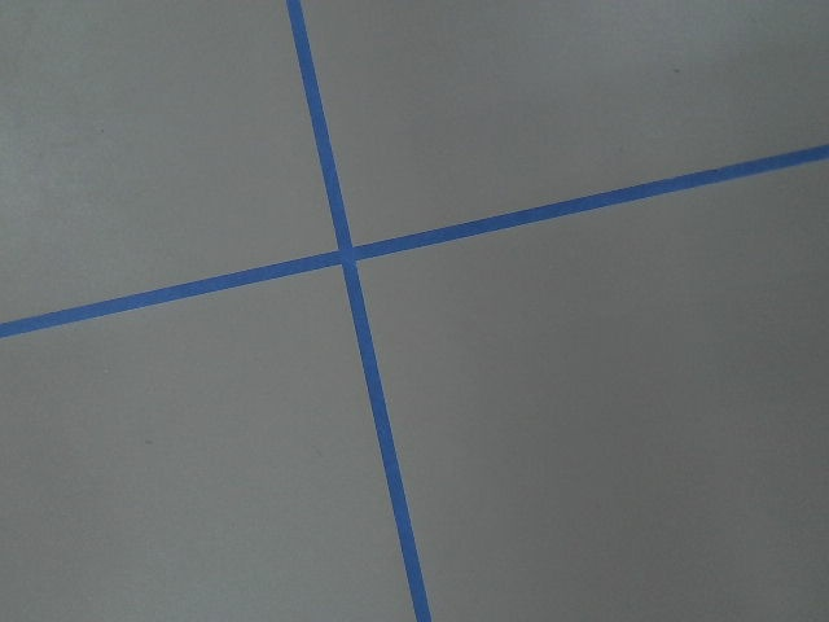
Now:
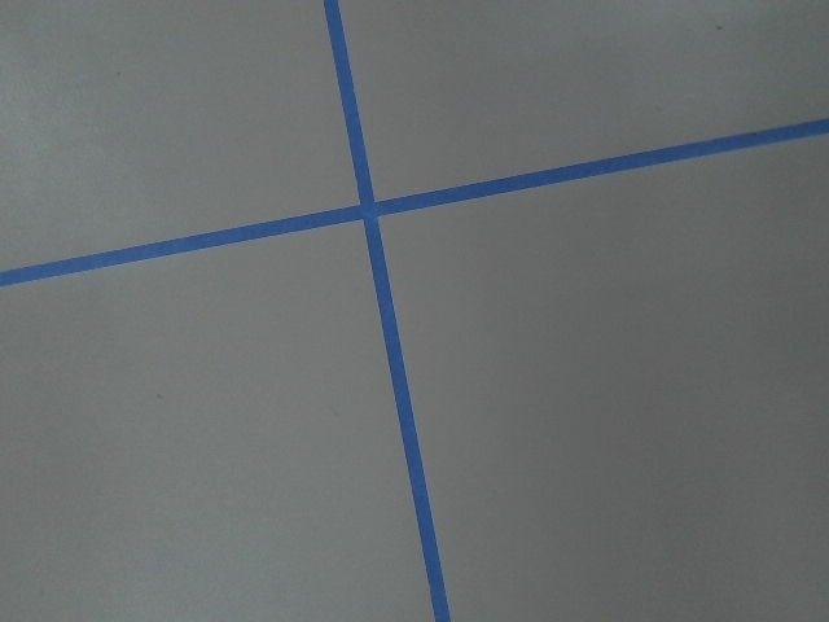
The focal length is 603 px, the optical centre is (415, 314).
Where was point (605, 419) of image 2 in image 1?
[582, 450]
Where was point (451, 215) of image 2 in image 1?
[426, 258]
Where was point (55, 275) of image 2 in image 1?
[45, 327]
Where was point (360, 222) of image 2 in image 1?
[339, 266]
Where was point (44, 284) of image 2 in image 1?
[35, 336]
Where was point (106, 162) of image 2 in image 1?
[93, 217]
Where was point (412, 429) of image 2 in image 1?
[395, 466]
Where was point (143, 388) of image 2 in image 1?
[132, 434]
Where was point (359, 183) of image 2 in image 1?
[337, 229]
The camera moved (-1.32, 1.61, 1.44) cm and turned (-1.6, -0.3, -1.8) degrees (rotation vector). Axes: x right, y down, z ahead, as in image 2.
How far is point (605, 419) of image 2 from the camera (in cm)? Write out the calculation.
In image 1: (582, 450)
Lens distortion: small
Corrected for the turn = (582, 450) rotated by (1.6, 0.3, 1.8) degrees = (580, 438)
Disparity in x = 580 − 605 = -25 px
Pixels from centre = 580 − 415 = 165 px
Depth = (focal length × move right − pixels from centre × move ahead) / disparity = (603 × (-1.32) − 165 × 1.44) / (-25) = (-795.96 − 237.6) / (-25) = -1033.56 / (-25) = 41.3 cm
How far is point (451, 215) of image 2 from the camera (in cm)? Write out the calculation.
In image 1: (426, 258)
Lens distortion: small
Corrected for the turn = (426, 258) rotated by (1.6, 0.3, 1.8) degrees = (431, 241)
Disparity in y = 241 − 215 = 26 px
Pixels from centre = 241 − 314 = -73 px
Depth = (focal length × move down − pixels from centre × move ahead) / disparity = (603 × 1.61 − (-73) × 1.44) / 26 = (970.83 − (-105.12)) / 26 = 1075.95 / 26 = 41.4 cm
